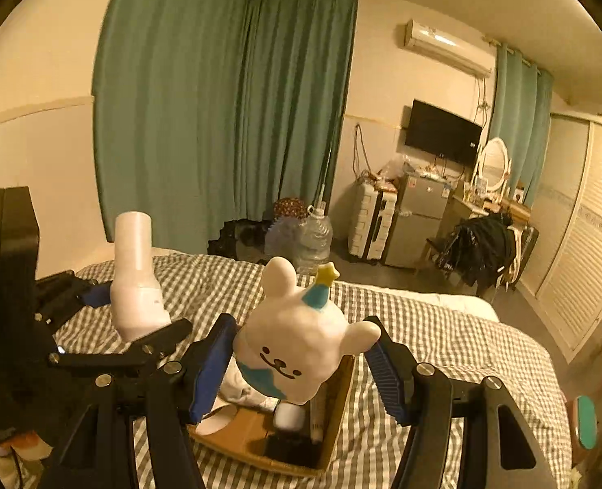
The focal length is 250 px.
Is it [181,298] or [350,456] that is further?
[181,298]

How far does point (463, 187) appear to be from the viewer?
1875 mm

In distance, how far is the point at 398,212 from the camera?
6.074 feet

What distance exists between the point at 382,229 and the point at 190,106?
1.62m

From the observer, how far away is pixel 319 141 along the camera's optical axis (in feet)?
7.03

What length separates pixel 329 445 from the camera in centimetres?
24.7

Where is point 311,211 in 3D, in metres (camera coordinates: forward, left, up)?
(1.825, -0.079, 0.238)

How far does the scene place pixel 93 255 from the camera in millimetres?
672

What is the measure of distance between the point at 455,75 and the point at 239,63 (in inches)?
77.71

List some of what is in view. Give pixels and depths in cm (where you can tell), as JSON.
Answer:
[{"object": "open cardboard box", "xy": [340, 404]}, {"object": "bear figurine", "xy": [295, 343], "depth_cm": 9.4}, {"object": "checked bedspread", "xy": [442, 347], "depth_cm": 48.2}]

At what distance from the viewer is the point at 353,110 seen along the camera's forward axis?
1.94m

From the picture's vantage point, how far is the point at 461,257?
4.050ft

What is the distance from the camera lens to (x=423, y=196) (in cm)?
177.8

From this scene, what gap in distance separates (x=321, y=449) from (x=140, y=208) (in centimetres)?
120.1

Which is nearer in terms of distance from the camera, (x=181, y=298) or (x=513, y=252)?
(x=181, y=298)

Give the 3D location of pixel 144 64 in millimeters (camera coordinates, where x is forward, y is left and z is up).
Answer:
(735, 692, 815)

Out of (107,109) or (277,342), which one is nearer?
(277,342)

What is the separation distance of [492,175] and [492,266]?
4.510 ft
